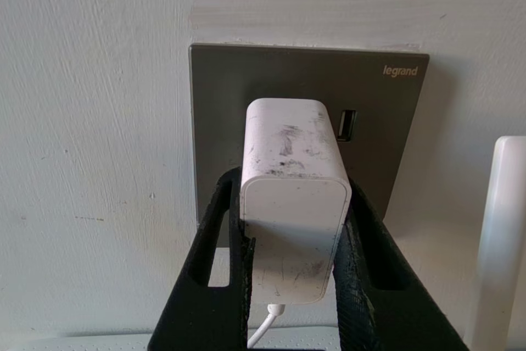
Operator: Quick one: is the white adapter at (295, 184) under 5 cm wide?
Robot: Yes
